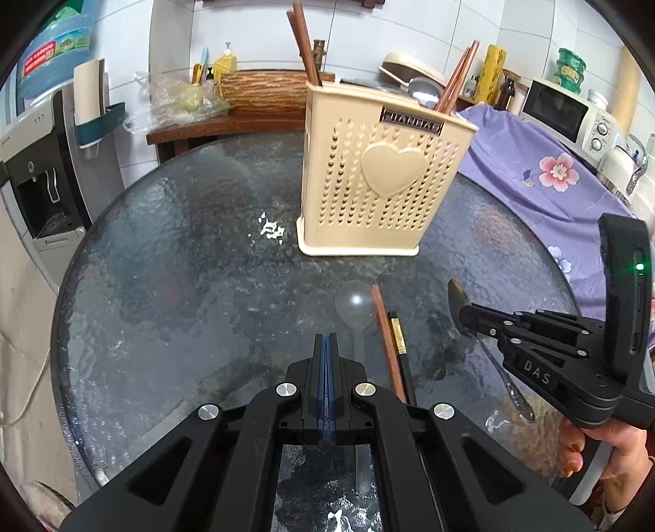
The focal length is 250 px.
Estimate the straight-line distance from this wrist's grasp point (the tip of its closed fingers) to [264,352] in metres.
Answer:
0.067

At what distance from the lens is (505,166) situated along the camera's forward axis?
62.7 cm

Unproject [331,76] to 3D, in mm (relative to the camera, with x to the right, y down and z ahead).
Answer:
(14, -630, 612)

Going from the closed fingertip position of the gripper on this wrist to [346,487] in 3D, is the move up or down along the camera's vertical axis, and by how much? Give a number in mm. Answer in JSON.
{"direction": "down", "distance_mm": 98}

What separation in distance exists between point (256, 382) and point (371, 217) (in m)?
0.170

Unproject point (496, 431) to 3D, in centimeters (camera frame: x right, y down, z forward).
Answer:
(14.0, 12.9, 14.2)

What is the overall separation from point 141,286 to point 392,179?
24.7 cm

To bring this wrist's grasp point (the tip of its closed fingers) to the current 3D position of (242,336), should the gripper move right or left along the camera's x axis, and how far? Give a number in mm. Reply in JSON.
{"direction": "left", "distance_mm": 64}

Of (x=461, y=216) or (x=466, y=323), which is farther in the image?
(x=461, y=216)

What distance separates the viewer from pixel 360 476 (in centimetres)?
12.1

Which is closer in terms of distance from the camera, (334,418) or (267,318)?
(334,418)

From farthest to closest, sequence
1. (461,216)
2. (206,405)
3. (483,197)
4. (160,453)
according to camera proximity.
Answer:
(483,197) → (461,216) → (206,405) → (160,453)

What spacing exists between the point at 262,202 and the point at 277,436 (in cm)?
28.4

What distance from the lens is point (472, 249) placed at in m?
0.302

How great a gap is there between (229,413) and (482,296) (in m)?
0.273

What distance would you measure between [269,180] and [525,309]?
0.395 meters

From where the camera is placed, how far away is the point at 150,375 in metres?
0.142

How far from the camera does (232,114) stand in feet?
2.022

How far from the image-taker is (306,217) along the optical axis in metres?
0.219

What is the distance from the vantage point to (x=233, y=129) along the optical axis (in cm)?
58.0

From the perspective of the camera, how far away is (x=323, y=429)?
7.0 centimetres

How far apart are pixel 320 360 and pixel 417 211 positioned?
182mm

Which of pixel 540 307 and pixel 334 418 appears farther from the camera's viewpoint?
pixel 540 307

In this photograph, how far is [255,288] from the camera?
0.212m

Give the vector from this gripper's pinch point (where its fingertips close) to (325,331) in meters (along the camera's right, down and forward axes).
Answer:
(-0.001, 0.009, 0.063)

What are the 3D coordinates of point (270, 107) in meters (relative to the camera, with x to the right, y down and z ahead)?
(-0.166, -0.490, 0.601)

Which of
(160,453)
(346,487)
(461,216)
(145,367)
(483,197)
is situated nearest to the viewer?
(160,453)
